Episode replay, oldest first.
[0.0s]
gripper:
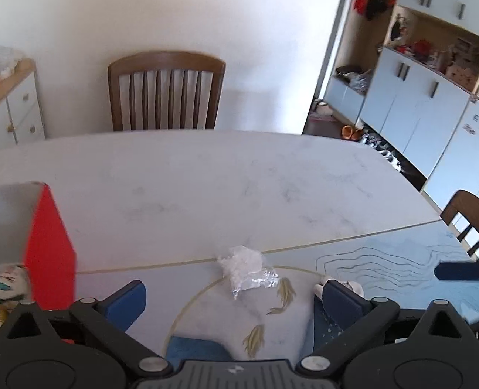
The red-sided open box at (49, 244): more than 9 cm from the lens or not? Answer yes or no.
Yes.
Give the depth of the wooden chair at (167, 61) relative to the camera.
About 92.5 cm.
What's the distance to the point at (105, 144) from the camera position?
About 44.3 cm.
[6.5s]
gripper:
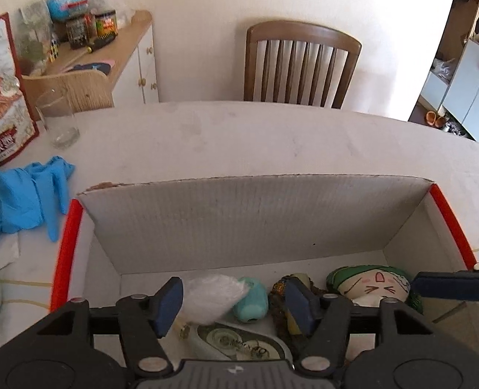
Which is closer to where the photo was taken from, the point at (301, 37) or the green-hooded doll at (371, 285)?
The green-hooded doll at (371, 285).
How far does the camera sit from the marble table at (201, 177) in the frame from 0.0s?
About 41.3 cm.
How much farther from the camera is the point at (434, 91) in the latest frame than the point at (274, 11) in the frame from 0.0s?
118.0 cm.
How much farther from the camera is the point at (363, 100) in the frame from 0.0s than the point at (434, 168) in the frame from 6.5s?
202.5 cm.
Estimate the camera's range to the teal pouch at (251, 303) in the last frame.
About 20.4 cm.
